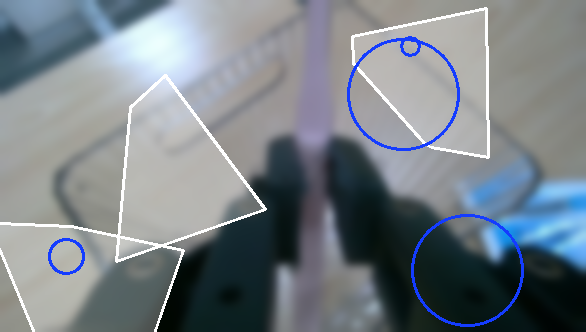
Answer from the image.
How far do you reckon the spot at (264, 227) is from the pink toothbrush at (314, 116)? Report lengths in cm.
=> 4.1 centimeters.
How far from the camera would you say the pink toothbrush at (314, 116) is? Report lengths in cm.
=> 9.4 centimeters.
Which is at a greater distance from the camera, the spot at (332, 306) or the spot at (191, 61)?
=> The spot at (191, 61).
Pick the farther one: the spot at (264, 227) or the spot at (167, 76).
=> The spot at (167, 76).
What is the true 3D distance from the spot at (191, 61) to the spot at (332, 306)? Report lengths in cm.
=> 21.9 centimeters.
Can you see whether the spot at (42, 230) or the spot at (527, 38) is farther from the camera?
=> The spot at (527, 38).
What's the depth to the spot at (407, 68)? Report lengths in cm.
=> 24.0 centimeters.
